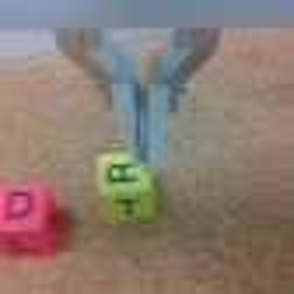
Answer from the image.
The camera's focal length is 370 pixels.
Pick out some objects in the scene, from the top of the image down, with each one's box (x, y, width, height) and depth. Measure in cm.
- yellow-green letter block: [98, 154, 56, 70], 23.8 cm
- pink letter block: [0, 182, 63, 77], 22.3 cm

